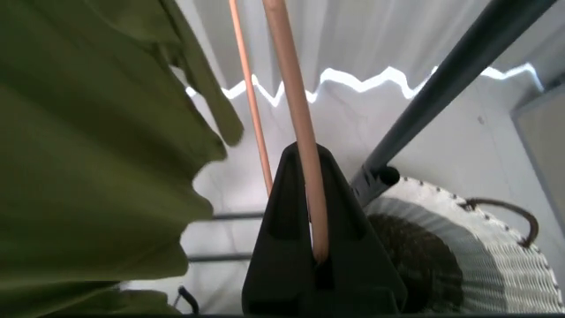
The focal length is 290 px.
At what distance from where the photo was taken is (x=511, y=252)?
64.0cm

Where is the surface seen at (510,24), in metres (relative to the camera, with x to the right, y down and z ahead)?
(0.104, -0.061, 0.126)

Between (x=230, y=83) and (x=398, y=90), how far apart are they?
722mm

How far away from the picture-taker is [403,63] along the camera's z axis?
1139 millimetres

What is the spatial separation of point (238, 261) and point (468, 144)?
1.026 meters

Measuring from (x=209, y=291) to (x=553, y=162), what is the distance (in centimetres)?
136.0

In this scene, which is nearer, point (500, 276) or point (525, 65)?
point (500, 276)

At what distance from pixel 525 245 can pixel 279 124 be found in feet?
2.781

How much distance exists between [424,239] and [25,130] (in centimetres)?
97.1

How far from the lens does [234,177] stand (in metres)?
1.104

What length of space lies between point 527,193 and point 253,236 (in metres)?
1.068

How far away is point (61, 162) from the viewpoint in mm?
247

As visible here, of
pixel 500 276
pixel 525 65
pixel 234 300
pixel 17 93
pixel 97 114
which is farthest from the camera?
pixel 525 65

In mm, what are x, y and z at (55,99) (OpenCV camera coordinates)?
(-195, -51, 243)

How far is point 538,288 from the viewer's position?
0.592m

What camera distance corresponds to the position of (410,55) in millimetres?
1089

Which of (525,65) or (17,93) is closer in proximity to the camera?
(17,93)

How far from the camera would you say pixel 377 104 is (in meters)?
1.200

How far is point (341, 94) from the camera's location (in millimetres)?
1220

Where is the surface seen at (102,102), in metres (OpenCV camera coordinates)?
(-0.182, -0.057, 0.289)

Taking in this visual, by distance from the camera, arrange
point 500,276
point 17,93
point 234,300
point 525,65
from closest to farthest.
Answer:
point 17,93 < point 500,276 < point 234,300 < point 525,65

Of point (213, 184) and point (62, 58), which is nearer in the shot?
point (62, 58)

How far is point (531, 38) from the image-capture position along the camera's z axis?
3.360 feet
